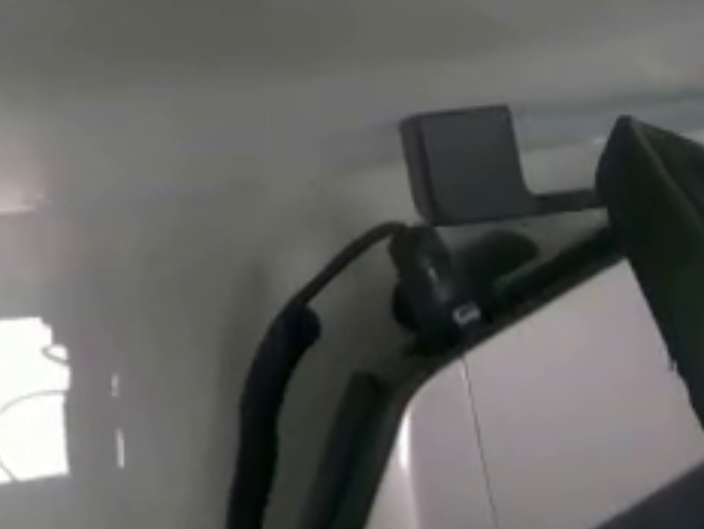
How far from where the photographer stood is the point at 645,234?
12.9 cm

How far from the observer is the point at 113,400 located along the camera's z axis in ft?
2.025

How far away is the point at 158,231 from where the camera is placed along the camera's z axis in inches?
24.96

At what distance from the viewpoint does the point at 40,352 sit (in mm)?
608

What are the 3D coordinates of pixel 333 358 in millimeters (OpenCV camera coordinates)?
(-12, 48, 518)

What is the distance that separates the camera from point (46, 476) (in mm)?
603

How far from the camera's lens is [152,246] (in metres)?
0.628

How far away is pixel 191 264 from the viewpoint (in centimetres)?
63.9

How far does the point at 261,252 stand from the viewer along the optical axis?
664mm

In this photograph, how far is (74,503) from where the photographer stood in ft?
1.990
